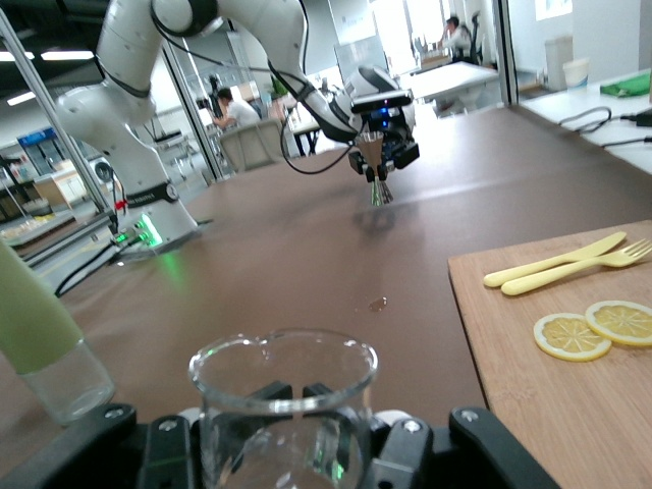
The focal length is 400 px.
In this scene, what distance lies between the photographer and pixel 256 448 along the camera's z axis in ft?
0.338

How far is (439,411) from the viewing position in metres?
0.333

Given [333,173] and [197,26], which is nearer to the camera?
[197,26]

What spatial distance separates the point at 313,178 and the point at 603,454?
1043mm

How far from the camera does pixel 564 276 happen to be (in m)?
0.408

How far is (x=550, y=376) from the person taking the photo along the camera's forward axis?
1.015ft

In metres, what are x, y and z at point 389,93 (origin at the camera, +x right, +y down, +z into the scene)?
(0.102, -0.256, 0.656)

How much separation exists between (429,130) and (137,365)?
1.153 metres

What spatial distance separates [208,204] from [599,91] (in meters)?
1.261

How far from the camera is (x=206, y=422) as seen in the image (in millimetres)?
109

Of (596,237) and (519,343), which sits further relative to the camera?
(596,237)

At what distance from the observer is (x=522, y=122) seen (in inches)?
43.33

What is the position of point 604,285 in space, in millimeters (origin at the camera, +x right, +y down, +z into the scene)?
(272, 39, 385)

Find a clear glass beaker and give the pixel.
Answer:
(282,402)

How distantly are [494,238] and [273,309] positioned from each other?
334 mm

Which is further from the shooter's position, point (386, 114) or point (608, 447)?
point (386, 114)

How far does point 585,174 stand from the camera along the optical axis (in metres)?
0.674

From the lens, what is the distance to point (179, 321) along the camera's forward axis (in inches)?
24.19
